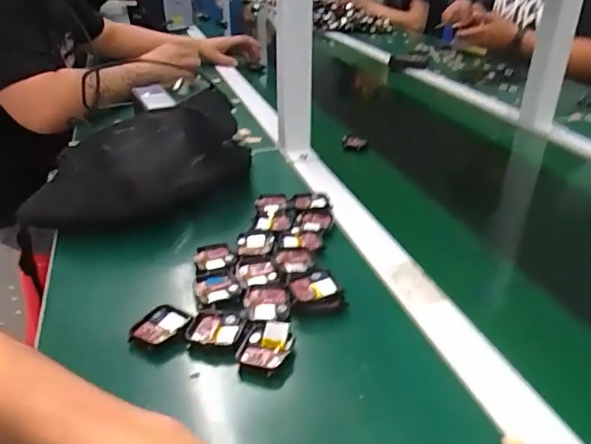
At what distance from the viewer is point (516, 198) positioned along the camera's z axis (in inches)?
35.96

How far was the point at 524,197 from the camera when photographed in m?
0.911

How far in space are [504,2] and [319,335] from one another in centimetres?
129.1

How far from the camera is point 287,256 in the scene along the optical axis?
0.481 metres

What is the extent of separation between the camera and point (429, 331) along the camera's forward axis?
1.380 ft

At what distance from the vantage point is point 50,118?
855 millimetres

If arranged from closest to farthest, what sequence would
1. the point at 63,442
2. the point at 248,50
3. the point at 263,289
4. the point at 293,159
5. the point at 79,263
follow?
the point at 63,442, the point at 263,289, the point at 79,263, the point at 293,159, the point at 248,50

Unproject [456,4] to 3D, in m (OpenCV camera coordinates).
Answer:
(0.437, -0.590, 1.372)

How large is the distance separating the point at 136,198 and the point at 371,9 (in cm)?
150.3

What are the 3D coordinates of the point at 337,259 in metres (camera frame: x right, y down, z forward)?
(0.040, 0.036, 0.490)

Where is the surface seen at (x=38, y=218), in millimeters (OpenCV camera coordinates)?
(-270, -3, 543)

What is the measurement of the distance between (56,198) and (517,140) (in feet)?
2.358

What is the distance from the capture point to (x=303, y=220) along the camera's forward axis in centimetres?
55.3

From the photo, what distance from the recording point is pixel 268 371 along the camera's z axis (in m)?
0.369

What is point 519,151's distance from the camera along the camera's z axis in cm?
86.0

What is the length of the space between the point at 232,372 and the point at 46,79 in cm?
64.3

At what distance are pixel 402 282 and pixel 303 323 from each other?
0.348ft

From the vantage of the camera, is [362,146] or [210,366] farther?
[362,146]

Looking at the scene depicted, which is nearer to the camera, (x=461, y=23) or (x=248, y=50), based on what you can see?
(x=248, y=50)

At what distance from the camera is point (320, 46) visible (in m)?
1.691

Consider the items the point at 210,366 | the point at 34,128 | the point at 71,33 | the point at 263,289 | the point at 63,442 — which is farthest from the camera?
the point at 71,33

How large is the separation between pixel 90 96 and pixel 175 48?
0.292m

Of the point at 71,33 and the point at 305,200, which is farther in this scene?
the point at 71,33
